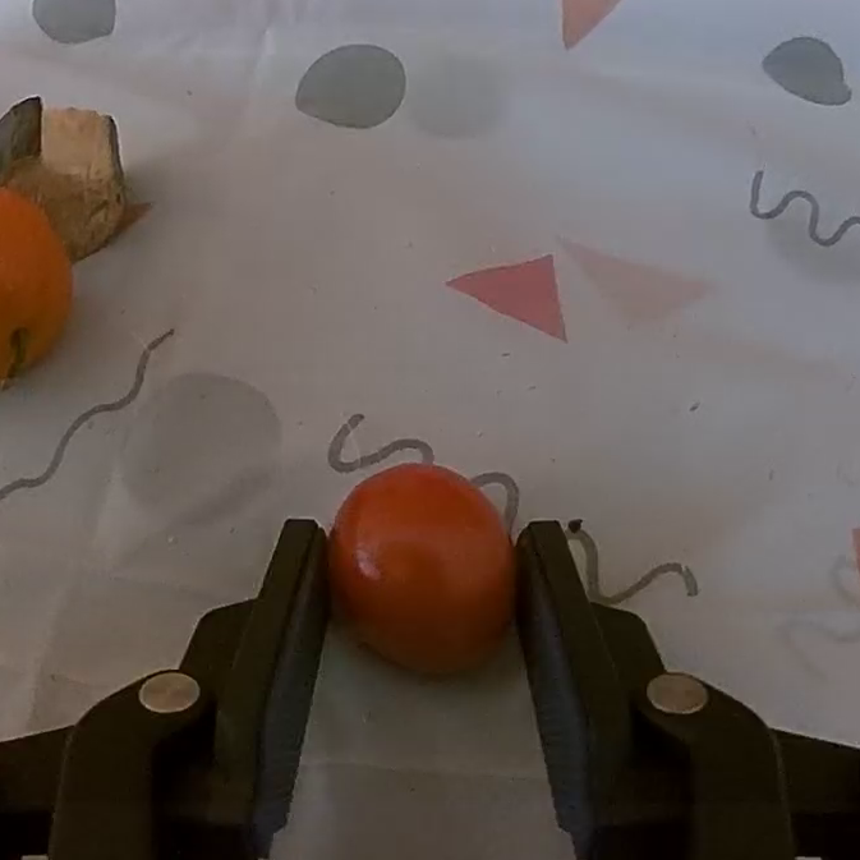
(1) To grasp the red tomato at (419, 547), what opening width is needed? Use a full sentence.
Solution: The red tomato at (419, 547) is roughly 1 inch across.
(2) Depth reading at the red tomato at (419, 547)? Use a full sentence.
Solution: The camera is separated from the red tomato at (419, 547) by 4 inches.
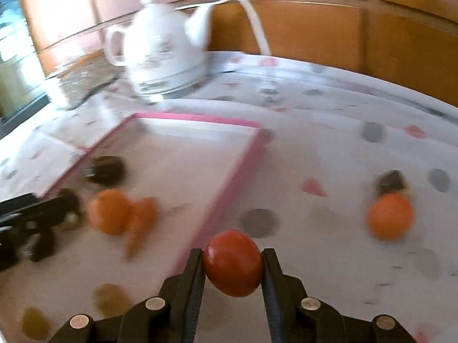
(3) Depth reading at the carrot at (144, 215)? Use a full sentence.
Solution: The camera is separated from the carrot at (144, 215) by 8 inches.
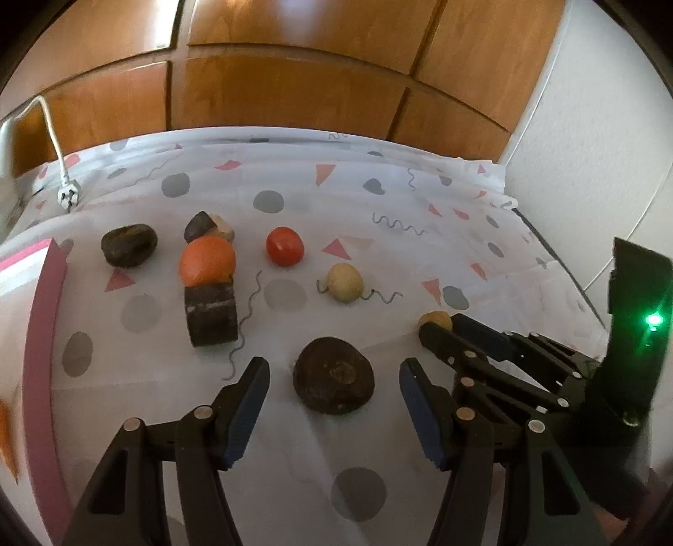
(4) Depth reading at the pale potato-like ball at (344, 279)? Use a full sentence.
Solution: The camera is separated from the pale potato-like ball at (344, 279) by 7 inches.
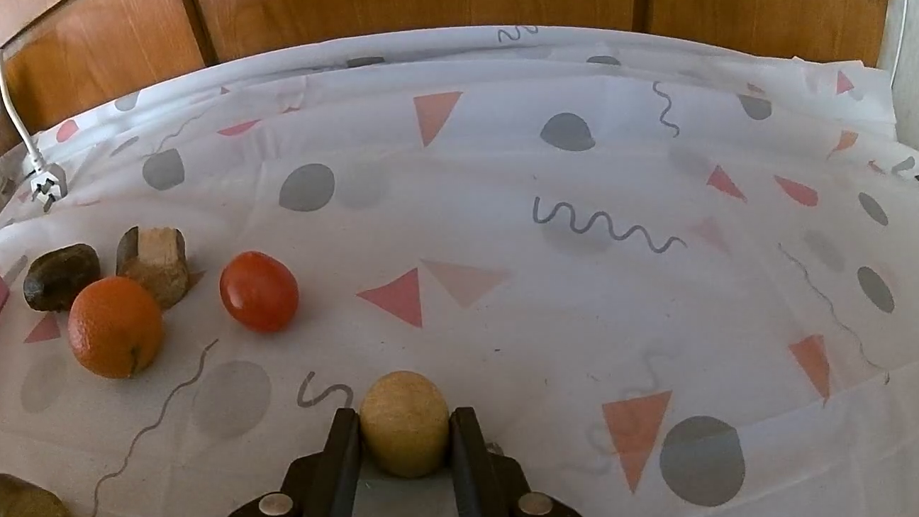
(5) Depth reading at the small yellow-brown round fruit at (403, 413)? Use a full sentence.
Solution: The camera is separated from the small yellow-brown round fruit at (403, 413) by 4 inches.
